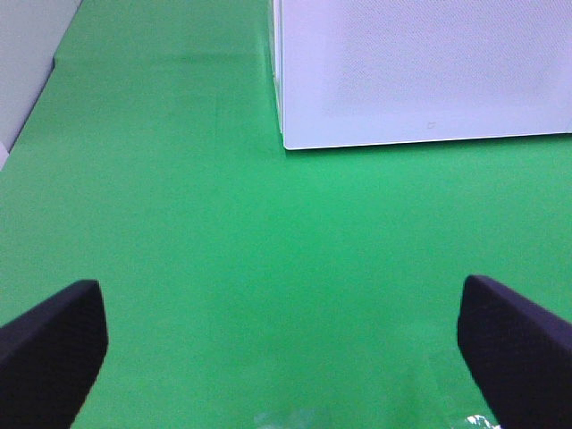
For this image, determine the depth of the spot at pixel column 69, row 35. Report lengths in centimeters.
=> ~70.3 cm.
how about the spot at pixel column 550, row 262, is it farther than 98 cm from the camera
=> No.
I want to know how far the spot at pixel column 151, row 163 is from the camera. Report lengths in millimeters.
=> ~503 mm.
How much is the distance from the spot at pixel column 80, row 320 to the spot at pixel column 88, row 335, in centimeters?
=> ~0.6 cm.
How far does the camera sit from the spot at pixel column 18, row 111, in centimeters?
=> ~55.6 cm.
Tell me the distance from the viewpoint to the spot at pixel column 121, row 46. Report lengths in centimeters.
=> ~67.6 cm.
